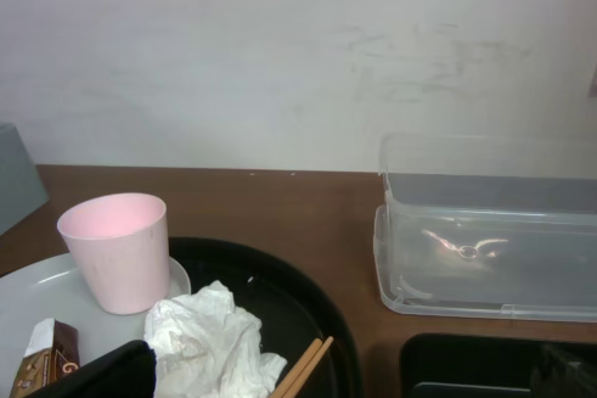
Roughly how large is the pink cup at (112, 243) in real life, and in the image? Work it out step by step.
True size ~ 10.0 cm
Endpoints: (110, 195), (116, 313)
Apparent size = sqrt((116 - 110)**2 + (313 - 195)**2) = 118 px
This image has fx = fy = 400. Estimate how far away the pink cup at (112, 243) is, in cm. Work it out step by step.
Distance from the camera = focal length * true size / apparent size = 400 * 10.0 / 118 = 33.9 cm
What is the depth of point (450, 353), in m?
0.27
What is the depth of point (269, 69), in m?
0.56
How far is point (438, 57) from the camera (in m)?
0.54
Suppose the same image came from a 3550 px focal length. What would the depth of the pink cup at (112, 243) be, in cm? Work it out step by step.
Distance from the camera = focal length * true size / apparent size = 3550 * 10.0 / 118 = 300.8 cm
